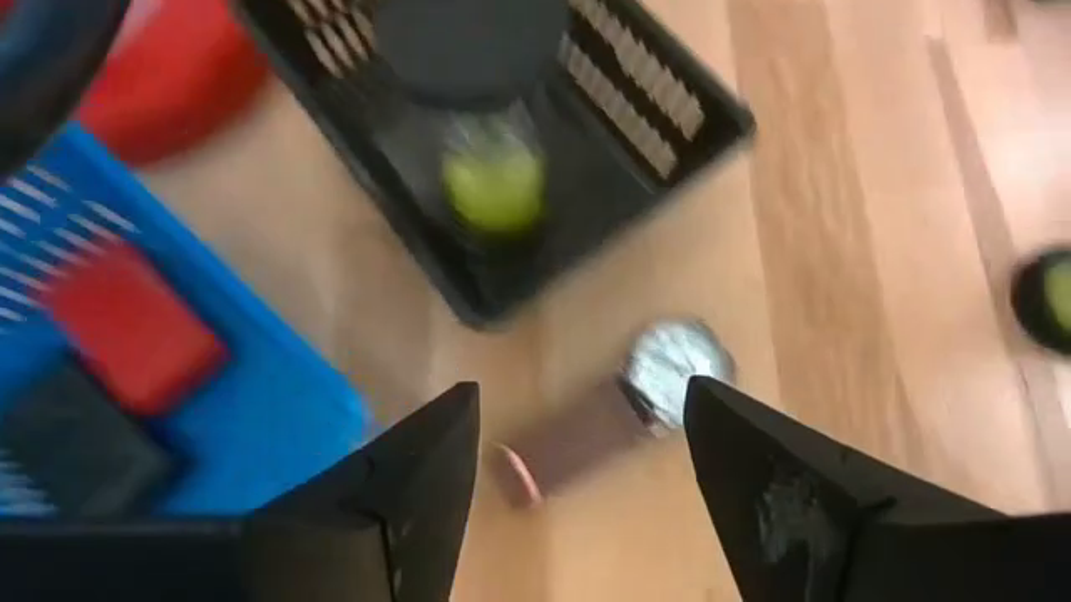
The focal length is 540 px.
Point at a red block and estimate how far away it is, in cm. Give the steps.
Pixel: (136, 326)
Endpoints: (81, 265), (187, 393)
Span in pixels = sqrt((187 - 81)^2 + (393 - 265)^2) = 166 px
Actual span ≈ 6.2 cm
Depth = focal length * actual span / span in pixels = 540 * 6.2 / 166 = 20.2 cm
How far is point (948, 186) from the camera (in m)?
0.227
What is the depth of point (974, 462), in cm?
19.8
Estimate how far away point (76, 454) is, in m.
0.180
